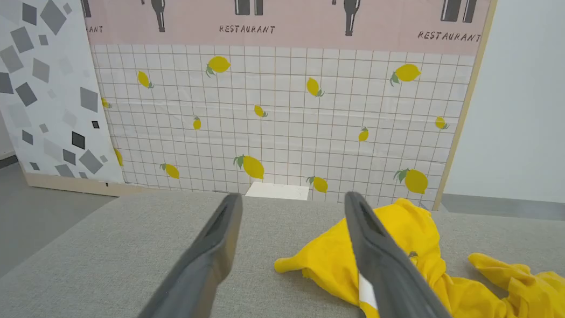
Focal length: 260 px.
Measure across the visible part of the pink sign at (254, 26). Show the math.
Physical size ~ 121.9 cm
Endpoints: (87, 26), (483, 26)
Size in the image = 483 - 87 = 396 px
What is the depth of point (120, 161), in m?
1.060
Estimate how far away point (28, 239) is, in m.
0.890
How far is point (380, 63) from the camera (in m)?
0.779
